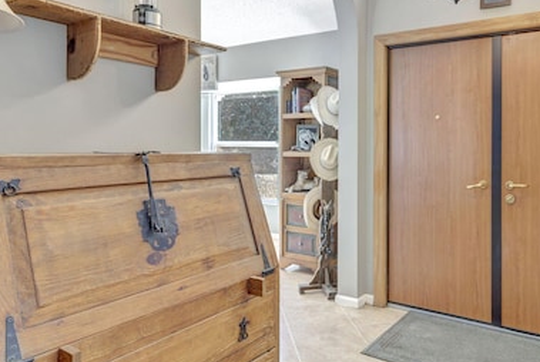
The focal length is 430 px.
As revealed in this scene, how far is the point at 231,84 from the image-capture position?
565 cm

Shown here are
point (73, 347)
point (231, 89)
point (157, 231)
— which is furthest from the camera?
point (231, 89)

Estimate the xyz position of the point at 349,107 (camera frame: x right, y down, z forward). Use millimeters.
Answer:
(603, -550, 3147)

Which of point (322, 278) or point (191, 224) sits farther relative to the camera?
point (322, 278)

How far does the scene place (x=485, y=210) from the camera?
275 cm

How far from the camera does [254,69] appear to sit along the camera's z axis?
532 centimetres

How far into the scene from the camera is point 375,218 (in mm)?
3212

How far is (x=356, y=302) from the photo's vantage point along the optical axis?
10.8ft

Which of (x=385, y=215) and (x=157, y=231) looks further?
(x=385, y=215)

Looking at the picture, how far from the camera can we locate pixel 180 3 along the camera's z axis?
1834 mm

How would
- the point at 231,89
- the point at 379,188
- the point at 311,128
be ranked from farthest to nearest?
the point at 231,89
the point at 311,128
the point at 379,188

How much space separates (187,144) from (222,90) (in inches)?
159

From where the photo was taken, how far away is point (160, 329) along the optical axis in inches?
49.5

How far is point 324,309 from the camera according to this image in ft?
10.8

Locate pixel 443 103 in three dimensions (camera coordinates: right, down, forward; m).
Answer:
(1.23, -0.55, 2.87)

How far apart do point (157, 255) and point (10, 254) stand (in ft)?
1.14

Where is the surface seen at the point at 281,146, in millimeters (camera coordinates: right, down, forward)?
(138, -372, 4543)

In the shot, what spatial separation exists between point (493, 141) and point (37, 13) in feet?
8.31

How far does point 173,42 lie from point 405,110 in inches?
75.7

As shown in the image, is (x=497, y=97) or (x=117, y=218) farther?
(x=497, y=97)

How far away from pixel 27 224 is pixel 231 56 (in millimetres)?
4743

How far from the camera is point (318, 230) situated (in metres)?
4.05

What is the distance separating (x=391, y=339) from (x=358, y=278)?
59 cm
